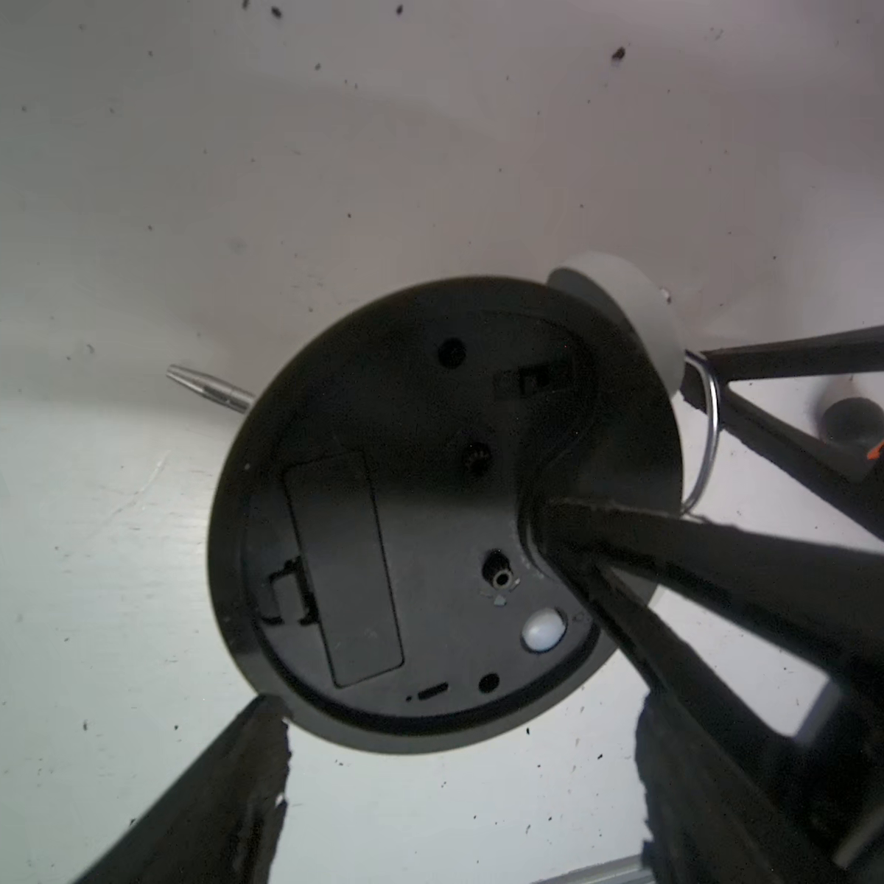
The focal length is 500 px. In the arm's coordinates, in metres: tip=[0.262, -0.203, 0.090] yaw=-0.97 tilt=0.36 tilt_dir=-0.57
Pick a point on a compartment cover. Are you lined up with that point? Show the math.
Compartment cover: pixel (343, 563)
Going straight down, the gripper lands at: (428, 624)
Error right in the picture ~ -0.018 m
Error up in the picture ~ 0.020 m
Picture right, in the arm's axes = (cos(yaw), sin(yaw)) = (cos(-0.97), sin(-0.97)) = (0.565, -0.825)
Picture up, in the arm's axes = (-sin(yaw), cos(yaw)) = (0.825, 0.565)
Move = error right * picture right + error up * picture up = -0.018 * (0.565, -0.825) + 0.020 * (0.825, 0.565) = (0.006, 0.026) m
New position = tip + move = (0.262, -0.203) + (0.006, 0.026) = (0.268, -0.177) m
Distance to move = sqrt(0.006**2 + 0.026**2) = 0.027 m
Lined up (within 0.02 m)? 0.027 >= 0.02, so no
